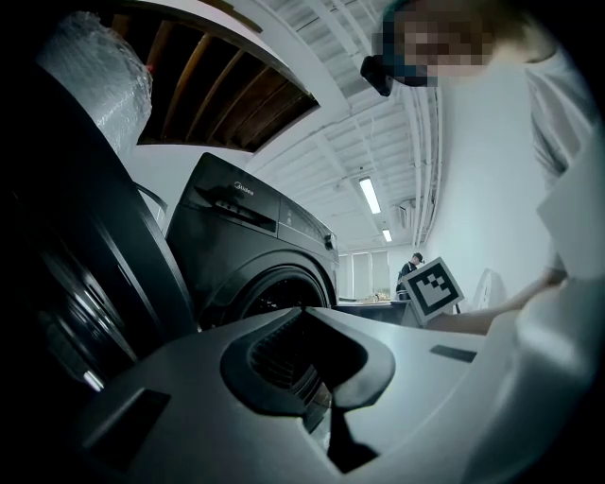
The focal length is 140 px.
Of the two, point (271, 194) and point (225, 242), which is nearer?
point (225, 242)

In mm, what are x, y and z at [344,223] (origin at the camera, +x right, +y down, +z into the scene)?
(1369, -457, 4281)

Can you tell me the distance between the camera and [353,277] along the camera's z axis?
5.203 metres

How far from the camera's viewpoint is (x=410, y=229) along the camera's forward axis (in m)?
4.053

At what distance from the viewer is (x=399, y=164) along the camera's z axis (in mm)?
2010

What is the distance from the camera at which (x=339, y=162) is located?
6.883 feet

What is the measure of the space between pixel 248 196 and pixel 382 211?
154.32 inches

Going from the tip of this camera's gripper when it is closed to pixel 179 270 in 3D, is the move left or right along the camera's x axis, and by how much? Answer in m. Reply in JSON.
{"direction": "left", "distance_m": 0.144}

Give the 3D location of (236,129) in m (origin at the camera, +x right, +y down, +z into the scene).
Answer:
(-0.755, -1.295, 1.382)

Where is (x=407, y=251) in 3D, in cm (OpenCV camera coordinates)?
(398.4, 50.5, 454.9)

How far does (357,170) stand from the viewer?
2323 millimetres

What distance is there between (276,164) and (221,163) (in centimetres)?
240.5

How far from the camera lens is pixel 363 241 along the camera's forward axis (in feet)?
16.669

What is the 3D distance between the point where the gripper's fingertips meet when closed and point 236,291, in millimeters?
184

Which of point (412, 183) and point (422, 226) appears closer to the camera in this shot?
point (412, 183)

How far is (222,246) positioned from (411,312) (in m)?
0.301

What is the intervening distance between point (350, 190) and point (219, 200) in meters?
2.644

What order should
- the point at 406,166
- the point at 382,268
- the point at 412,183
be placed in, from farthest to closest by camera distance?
the point at 382,268
the point at 412,183
the point at 406,166

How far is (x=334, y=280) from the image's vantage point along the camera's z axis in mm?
523

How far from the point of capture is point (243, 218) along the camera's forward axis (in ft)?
0.889

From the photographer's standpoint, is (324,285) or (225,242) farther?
(324,285)

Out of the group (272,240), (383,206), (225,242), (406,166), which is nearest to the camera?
(225,242)

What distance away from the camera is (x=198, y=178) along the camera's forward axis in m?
0.216

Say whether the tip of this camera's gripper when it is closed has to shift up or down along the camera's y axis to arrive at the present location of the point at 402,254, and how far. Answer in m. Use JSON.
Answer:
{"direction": "down", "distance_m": 0.556}

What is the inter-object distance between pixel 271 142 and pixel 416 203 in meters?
2.923

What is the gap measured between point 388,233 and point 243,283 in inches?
187.93

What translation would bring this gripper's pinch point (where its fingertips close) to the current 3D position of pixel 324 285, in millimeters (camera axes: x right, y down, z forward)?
(78, 115, 375)
